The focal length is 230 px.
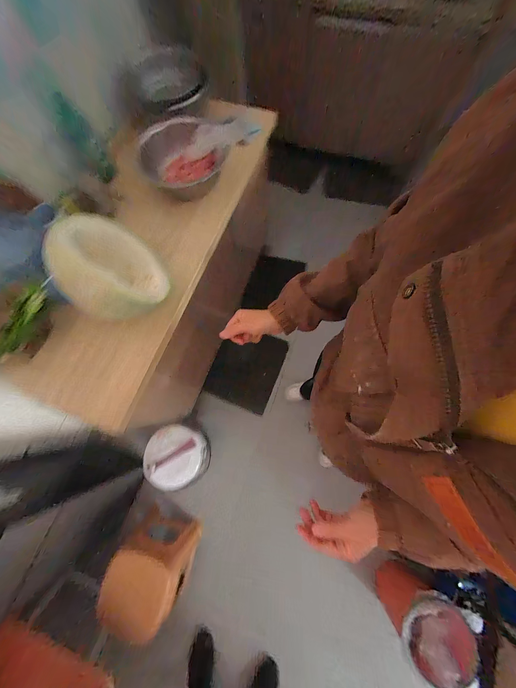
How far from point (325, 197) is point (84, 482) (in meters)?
1.377

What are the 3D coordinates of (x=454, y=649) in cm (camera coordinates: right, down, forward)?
(68.8, 106.9, 79.5)

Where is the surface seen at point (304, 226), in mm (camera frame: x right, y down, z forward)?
(175, -443, 853)

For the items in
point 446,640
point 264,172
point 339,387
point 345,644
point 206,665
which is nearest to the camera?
point 339,387

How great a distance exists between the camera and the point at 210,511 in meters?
1.114

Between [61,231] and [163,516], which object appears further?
[163,516]

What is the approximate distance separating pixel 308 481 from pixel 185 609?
84.2cm

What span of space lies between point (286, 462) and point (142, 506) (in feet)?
2.359

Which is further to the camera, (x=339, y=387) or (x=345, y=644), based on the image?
(x=345, y=644)

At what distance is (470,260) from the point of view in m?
0.139

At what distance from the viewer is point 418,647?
795 millimetres

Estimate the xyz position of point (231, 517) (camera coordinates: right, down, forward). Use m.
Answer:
(-0.130, 0.867, 1.137)

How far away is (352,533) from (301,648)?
5.232 ft

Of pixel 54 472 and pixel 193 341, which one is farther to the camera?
pixel 193 341

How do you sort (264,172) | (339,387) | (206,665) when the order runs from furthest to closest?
(206,665) > (264,172) > (339,387)

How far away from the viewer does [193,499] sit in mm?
1104

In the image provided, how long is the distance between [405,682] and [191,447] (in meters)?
1.446

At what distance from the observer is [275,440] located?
1.268 m

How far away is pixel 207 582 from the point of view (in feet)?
4.100

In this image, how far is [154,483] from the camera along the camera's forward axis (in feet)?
3.113

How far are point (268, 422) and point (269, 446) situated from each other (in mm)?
126

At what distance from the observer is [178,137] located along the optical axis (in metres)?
0.740

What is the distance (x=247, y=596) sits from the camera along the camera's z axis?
1.251 meters
